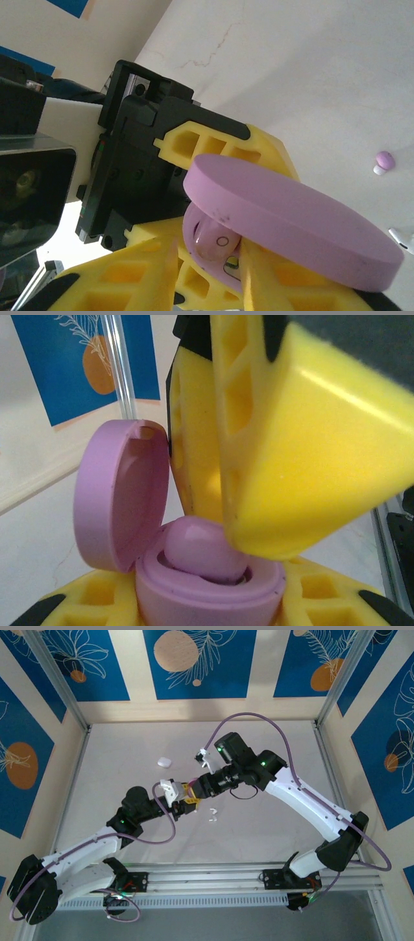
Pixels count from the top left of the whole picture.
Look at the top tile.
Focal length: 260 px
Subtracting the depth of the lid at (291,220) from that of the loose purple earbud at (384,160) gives 9.3 inches.
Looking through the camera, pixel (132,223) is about 4.4 inches away.
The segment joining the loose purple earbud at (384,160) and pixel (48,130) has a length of 12.9 inches.
